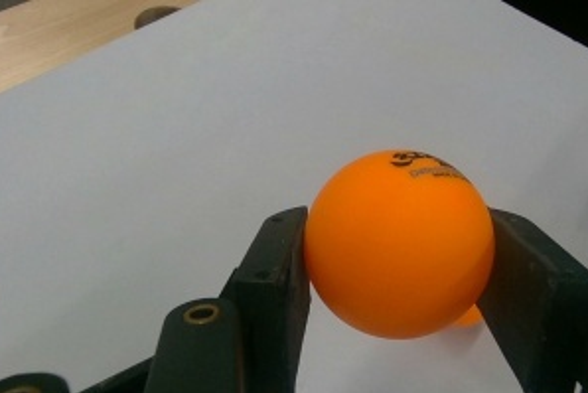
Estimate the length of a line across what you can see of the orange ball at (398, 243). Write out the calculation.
Physical span ≈ 4.0 cm
Opposite edges: (304, 243), (494, 243)
Span in pixels = 494 − 304 = 190 px
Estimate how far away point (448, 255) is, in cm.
8.2
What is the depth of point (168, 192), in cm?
24.2
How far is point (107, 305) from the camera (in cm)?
20.5
